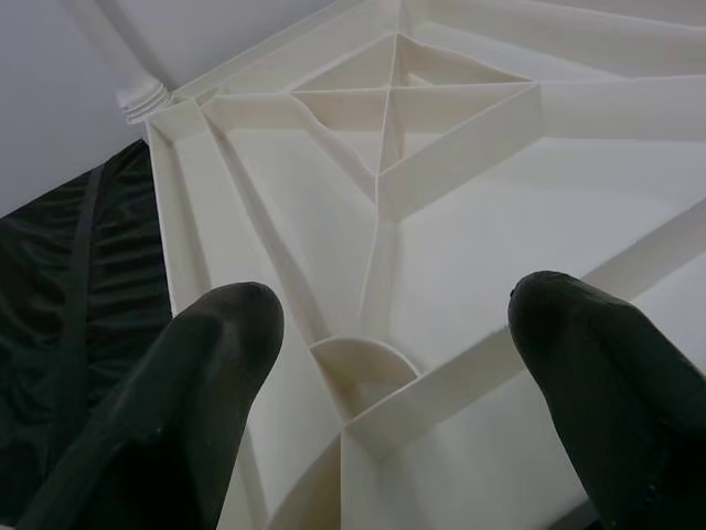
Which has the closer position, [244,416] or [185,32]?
[244,416]

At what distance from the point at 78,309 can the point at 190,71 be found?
0.25 m

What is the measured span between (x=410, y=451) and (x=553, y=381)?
0.06 m

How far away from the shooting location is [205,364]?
0.215 ft

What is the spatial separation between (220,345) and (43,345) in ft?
1.16

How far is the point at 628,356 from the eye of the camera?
6.5cm

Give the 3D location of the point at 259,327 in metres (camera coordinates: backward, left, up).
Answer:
(-0.090, 0.020, -0.013)

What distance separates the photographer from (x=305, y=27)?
411mm

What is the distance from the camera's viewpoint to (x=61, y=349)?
328 mm

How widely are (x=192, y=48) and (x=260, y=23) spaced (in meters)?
0.07

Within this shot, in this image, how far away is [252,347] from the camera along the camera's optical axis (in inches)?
3.37

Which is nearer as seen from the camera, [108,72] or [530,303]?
[530,303]

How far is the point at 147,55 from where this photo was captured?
1.395ft

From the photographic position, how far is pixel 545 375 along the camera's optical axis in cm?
9.2

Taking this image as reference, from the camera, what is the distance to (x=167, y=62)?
431 millimetres

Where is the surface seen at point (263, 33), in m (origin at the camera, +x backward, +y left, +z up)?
(-0.426, 0.090, 0.219)

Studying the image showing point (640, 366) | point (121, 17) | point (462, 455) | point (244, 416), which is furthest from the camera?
point (121, 17)

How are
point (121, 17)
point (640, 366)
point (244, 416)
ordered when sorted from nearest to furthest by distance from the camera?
point (640, 366) → point (244, 416) → point (121, 17)

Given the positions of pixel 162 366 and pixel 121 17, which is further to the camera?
pixel 121 17

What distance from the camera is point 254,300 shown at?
9.1 cm

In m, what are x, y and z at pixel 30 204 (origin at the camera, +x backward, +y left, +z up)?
(-0.490, 0.359, 0.065)

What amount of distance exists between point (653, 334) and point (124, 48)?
19.17 inches

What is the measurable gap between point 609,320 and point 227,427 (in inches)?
2.54
